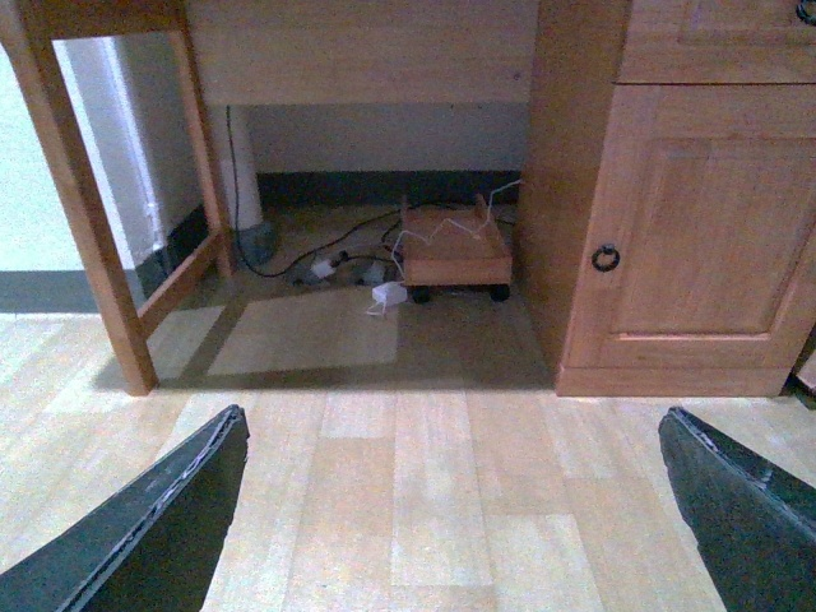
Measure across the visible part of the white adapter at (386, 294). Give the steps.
Actual size ≈ 7.9 cm
Edge pixels: (374, 299), (405, 289)
Size in the image = √((405 − 374)² + (299 − 289)²) = 33 px
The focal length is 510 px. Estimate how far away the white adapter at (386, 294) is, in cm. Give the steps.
Depth = focal length × actual size ÷ size in the image = 510 × 7.9 ÷ 33 = 122.1 cm
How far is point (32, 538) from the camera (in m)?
0.68
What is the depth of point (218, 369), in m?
1.00
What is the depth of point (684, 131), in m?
0.69
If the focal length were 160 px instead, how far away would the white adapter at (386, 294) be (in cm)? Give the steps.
Depth = focal length × actual size ÷ size in the image = 160 × 7.9 ÷ 33 = 38.3 cm
